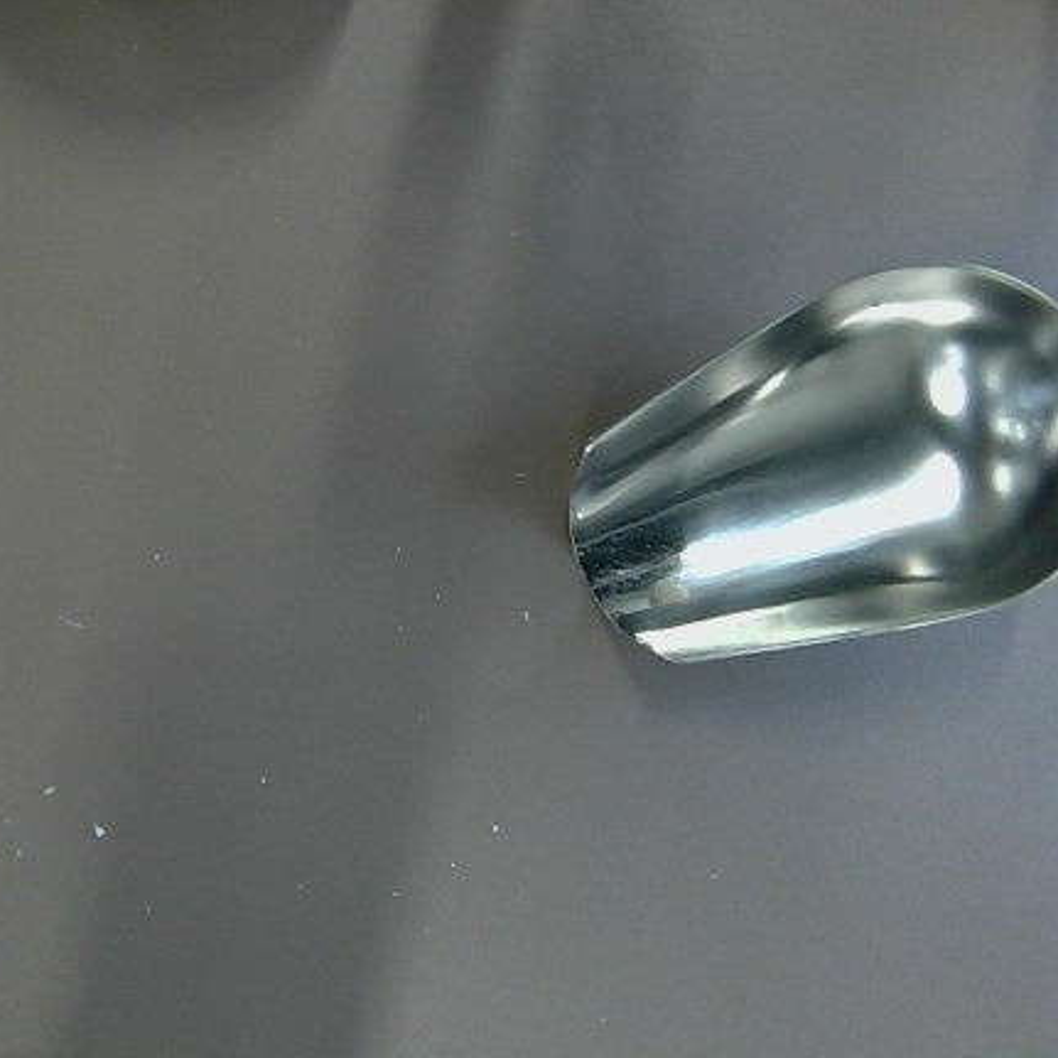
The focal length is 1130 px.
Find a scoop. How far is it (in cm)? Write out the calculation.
Pixel: (850, 467)
Endpoints: (869, 277), (928, 623)
Apparent span = √((928 - 869)² + (623 - 277)²) = 351 px
True span ≈ 10.0 cm
Depth = focal length · true span / apparent span = 1130 · 10.0 / 351 = 32.2 cm
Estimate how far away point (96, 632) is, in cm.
34.8
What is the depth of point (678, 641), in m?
0.334
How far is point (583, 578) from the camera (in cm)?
34.6
